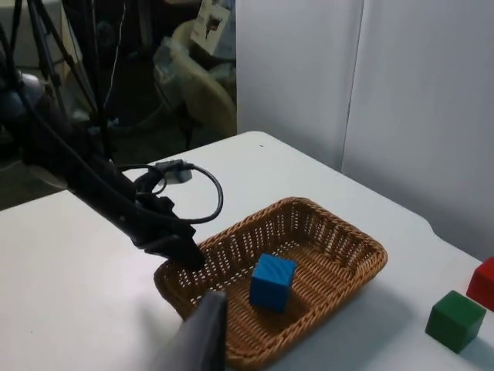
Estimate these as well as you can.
1. After a horizontal mirror of the image, is the blue cube at (272, 281) found to the right or left of the red cube at (483, 284)?
Right
2. To find the green cube at (453, 319) in a copy of this photo flipped top-to-bottom, should you look on the left or right?
Right
3. Which way does the green cube at (453, 319) slide in the picture if it's pulled away from the blue cube at (272, 281), right or left?
Right
